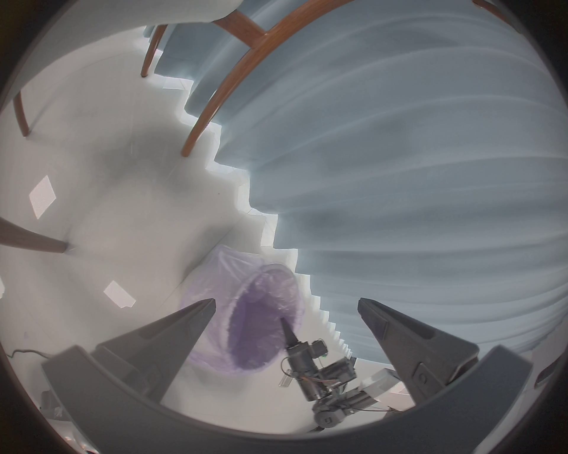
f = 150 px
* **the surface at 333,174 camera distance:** 0.360 meters
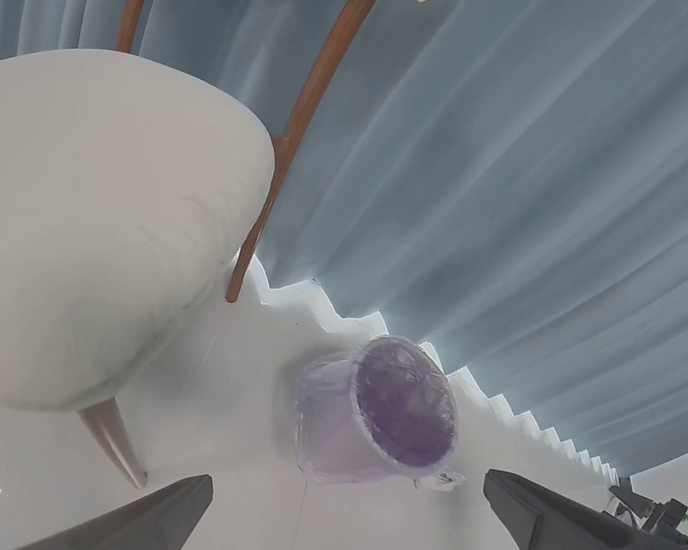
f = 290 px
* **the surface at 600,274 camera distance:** 0.552 meters
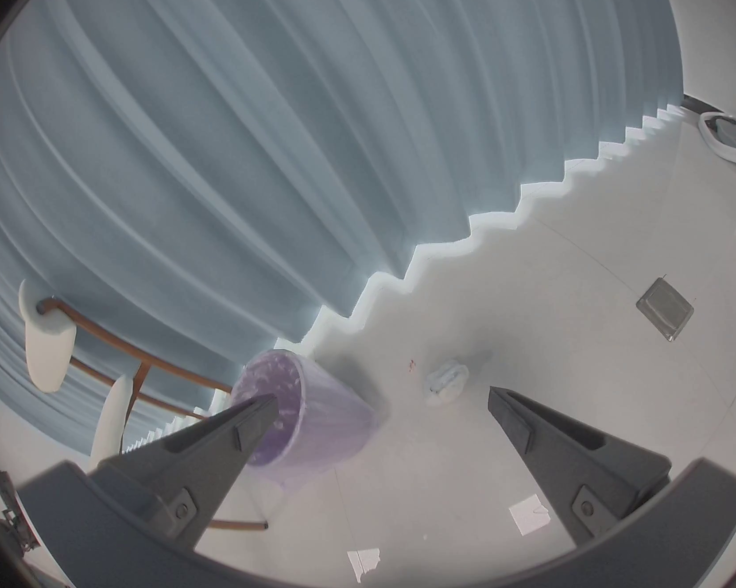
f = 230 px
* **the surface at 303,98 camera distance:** 0.343 meters
